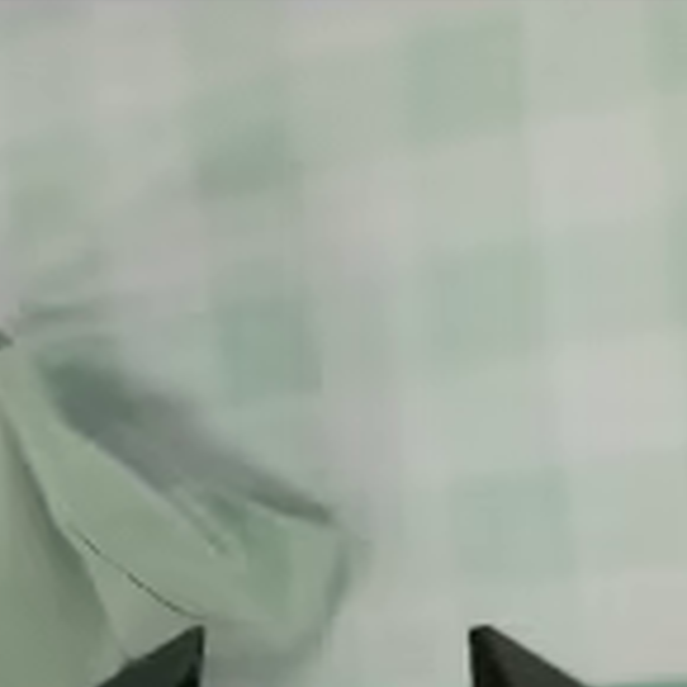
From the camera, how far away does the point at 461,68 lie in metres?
0.374

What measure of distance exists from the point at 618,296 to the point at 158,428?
176mm

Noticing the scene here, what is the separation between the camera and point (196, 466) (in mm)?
409

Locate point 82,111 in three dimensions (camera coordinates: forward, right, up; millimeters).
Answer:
(417, -98, 87)

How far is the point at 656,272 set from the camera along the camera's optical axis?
0.356 meters

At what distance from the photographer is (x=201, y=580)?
0.381 metres

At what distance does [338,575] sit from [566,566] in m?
0.081

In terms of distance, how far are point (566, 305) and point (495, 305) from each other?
0.024 metres

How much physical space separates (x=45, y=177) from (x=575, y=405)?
0.715 ft

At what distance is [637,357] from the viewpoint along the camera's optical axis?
14.12 inches

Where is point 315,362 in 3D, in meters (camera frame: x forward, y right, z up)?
(0.395, -0.010, -0.007)

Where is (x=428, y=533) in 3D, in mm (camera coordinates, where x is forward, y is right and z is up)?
(383, 30, -68)

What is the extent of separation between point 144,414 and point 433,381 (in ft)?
0.376

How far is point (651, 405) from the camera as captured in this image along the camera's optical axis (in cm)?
35.8

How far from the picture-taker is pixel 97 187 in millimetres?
417

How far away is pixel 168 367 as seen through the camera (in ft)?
1.358

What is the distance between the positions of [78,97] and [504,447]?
0.206m

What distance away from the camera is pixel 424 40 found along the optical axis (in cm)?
37.8
